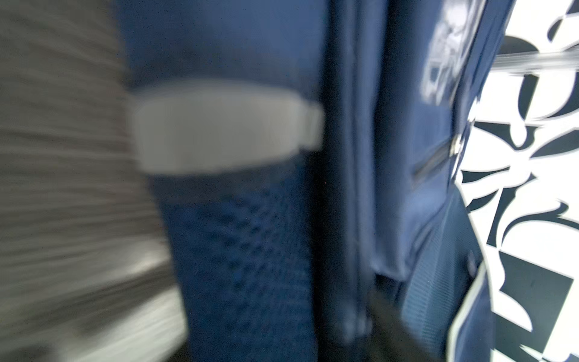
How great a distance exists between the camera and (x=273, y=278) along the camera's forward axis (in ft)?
0.22

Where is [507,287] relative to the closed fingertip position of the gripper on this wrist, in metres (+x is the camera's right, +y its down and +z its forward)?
(0.597, 0.250, 0.476)

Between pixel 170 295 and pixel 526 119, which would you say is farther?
pixel 526 119

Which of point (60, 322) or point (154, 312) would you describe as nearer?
point (60, 322)

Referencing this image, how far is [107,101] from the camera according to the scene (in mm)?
60

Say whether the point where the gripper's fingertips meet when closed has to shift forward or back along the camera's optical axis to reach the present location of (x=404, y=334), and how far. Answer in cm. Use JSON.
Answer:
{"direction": "back", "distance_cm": 3.6}

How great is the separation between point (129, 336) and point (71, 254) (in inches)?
1.62

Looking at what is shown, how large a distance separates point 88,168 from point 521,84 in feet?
2.86

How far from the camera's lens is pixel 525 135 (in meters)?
0.55

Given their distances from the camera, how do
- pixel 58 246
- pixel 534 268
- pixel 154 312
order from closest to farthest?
1. pixel 58 246
2. pixel 154 312
3. pixel 534 268

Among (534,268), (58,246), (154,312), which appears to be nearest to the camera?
(58,246)

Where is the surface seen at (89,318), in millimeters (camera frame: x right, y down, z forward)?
(-71, 47, 70)

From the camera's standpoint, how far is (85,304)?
68mm

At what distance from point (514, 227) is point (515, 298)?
183 mm

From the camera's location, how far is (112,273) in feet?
0.23

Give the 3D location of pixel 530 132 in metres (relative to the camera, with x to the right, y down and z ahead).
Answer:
(0.632, -0.104, 0.542)

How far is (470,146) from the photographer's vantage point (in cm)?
62.5

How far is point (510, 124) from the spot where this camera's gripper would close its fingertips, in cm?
78.8

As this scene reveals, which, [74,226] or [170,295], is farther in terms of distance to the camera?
[170,295]

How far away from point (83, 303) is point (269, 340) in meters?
0.06

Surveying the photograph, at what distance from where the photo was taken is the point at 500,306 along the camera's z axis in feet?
1.90

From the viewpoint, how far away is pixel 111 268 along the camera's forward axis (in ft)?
0.23

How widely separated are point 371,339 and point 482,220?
30.19 inches

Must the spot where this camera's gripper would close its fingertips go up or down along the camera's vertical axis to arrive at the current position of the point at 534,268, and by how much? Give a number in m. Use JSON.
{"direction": "down", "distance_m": 0.185}

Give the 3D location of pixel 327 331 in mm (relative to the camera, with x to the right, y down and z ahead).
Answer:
(12, 53, 73)

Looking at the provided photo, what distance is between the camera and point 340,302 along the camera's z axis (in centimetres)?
7.3

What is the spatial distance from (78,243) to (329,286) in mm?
86
